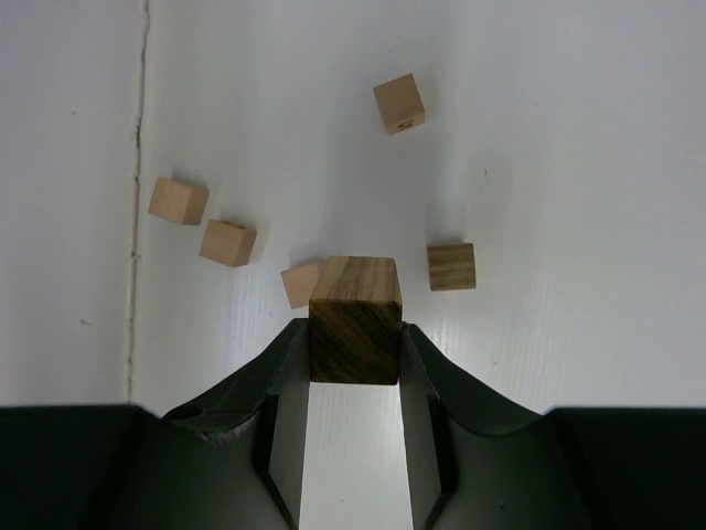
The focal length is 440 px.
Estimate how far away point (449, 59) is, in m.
0.33
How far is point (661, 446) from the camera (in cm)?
3.2
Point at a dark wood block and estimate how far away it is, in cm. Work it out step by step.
Position in the image: (354, 315)
Endpoints: (309, 318), (401, 322)
Apparent size = √((401 - 309)² + (322 - 318)²) = 92 px
True size ≈ 2.9 cm
Distance = focal length × true size / apparent size = 440 × 2.9 / 92 = 13.9 cm
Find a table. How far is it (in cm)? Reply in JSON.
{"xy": [574, 155], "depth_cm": 32.3}
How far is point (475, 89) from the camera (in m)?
0.33
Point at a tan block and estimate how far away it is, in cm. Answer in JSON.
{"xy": [299, 285], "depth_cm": 32.5}
